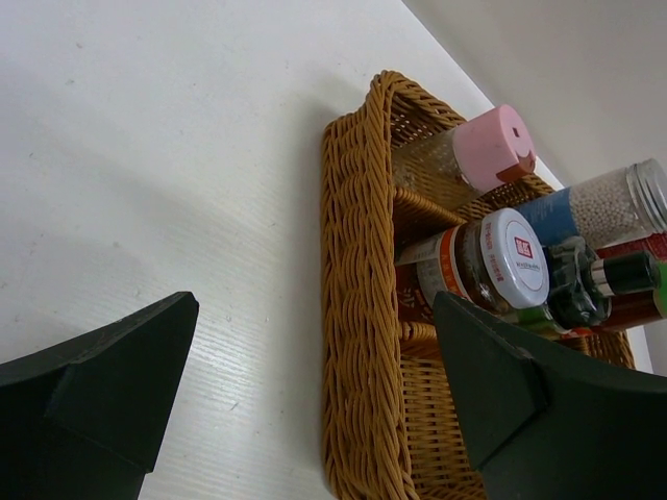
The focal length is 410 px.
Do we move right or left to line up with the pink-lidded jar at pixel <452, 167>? Right
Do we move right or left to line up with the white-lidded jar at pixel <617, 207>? Right
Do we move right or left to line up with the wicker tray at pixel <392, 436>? Right
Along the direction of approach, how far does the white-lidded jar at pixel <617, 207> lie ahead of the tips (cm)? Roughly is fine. 14 cm
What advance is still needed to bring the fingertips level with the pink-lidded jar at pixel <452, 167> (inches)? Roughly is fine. 5 in
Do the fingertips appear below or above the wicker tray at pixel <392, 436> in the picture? Above
